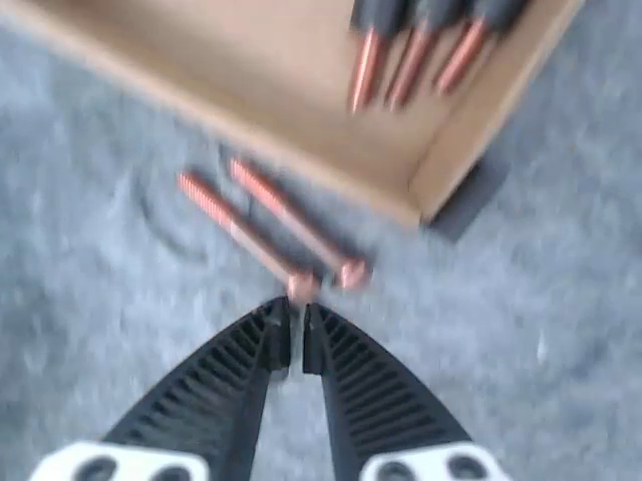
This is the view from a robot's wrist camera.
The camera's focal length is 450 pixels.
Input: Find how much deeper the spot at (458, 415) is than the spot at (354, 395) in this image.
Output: 12.6 centimeters
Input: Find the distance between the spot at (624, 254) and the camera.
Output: 19.7 centimeters
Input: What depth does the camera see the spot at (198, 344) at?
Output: 21.7 centimeters
